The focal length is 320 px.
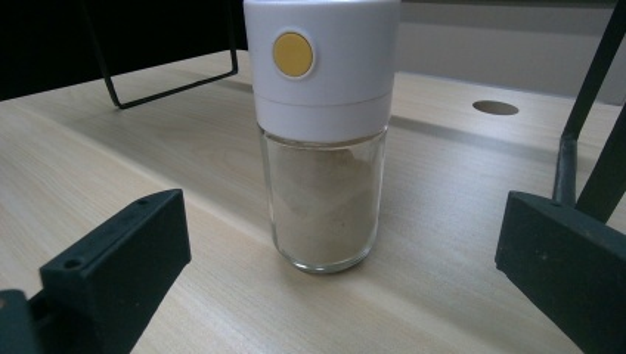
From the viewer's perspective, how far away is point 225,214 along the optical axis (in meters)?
0.229

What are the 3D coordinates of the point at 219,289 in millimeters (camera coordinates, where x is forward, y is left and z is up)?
(177, 51, -61)

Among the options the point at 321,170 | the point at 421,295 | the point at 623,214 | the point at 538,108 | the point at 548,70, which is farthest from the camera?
the point at 548,70

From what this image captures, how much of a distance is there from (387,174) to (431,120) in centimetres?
13.6

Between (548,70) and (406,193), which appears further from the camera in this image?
(548,70)

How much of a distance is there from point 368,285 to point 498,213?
4.62 inches

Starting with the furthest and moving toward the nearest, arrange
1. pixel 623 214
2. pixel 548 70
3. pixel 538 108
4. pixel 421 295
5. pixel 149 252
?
pixel 548 70 → pixel 538 108 → pixel 623 214 → pixel 421 295 → pixel 149 252

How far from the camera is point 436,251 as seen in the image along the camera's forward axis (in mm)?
197

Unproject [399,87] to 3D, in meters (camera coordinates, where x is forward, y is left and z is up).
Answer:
(0.460, -0.126, 0.131)

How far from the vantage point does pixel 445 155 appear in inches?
11.62

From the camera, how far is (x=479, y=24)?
4.376 ft

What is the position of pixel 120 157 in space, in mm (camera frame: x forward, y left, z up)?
(296, 178, 20)

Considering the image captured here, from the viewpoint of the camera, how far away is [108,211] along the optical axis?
0.231 metres

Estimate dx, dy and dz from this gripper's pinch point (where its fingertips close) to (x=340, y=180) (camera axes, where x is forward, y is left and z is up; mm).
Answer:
(37, -4, 7)

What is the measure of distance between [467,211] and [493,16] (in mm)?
1412

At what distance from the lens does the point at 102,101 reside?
1.378ft

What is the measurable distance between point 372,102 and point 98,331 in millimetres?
116

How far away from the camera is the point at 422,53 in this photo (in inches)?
59.84

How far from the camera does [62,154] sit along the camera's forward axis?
30.1cm

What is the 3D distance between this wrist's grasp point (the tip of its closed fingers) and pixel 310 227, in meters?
0.055

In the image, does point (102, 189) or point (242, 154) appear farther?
point (242, 154)

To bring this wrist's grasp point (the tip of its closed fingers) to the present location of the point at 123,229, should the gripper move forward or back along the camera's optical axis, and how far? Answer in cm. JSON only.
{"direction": "back", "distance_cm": 4.3}

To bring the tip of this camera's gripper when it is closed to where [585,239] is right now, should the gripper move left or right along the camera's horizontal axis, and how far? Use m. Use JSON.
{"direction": "right", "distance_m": 0.050}

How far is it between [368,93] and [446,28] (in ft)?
5.060

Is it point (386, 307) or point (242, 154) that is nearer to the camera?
point (386, 307)

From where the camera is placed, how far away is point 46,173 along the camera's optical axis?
0.274 metres

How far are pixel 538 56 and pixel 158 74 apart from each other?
4.614 feet
